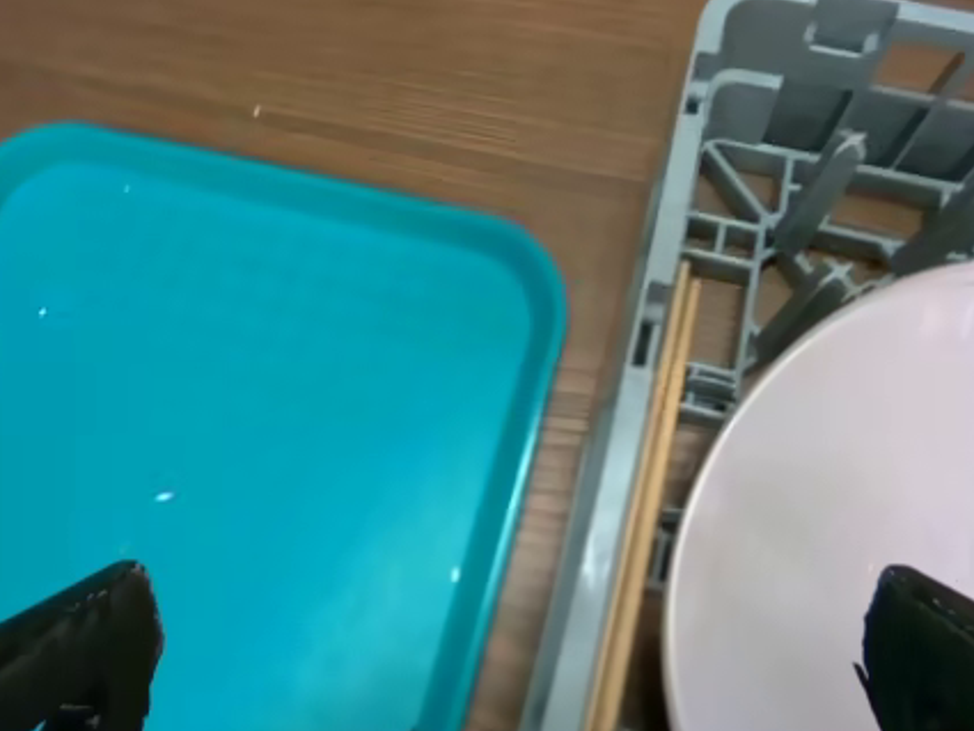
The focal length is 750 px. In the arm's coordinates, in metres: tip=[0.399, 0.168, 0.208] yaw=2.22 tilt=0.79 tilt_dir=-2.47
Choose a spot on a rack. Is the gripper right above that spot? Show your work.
Rack: pixel (789, 60)
Spot straight below the gripper: (520, 612)
Offset right in the image ≈ 0.109 m
Offset up in the image ≈ 0.210 m
Image right, in the arm's axes = (cos(yaw), sin(yaw)) = (cos(2.22), sin(2.22)) = (-0.605, 0.797)
Image up, in the arm's axes = (-sin(yaw), cos(yaw)) = (-0.797, -0.605)
Move = offset right * image right + offset up * image up = 0.109 * (-0.605, 0.797) + 0.210 * (-0.797, -0.605) = (-0.233, -0.040) m
Target = tip + move = (0.399, 0.168) + (-0.233, -0.040) = (0.166, 0.128) m
Distance to move = sqrt((-0.233)^2 + (-0.040)^2) = 0.236 m
Lined up (within 0.02 m)? 0.236 >= 0.02, so no
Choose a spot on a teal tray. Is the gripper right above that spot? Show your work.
Teal tray: pixel (195, 427)
Spot straight below the gripper: (520, 612)
Offset right in the image ≈ -0.141 m
Offset up in the image ≈ 0.073 m
Image right, in the arm's axes = (cos(yaw), sin(yaw)) = (cos(2.22), sin(2.22)) = (-0.605, 0.797)
Image up, in the arm's axes = (-sin(yaw), cos(yaw)) = (-0.797, -0.605)
Move = offset right * image right + offset up * image up = -0.141 * (-0.605, 0.797) + 0.073 * (-0.797, -0.605) = (0.027, -0.157) m
Target = tip + move = (0.399, 0.168) + (0.027, -0.157) = (0.426, 0.011) m
Distance to move = sqrt(0.027^2 + (-0.157)^2) = 0.159 m
Lined up (within 0.02 m)? 0.159 >= 0.02, so no
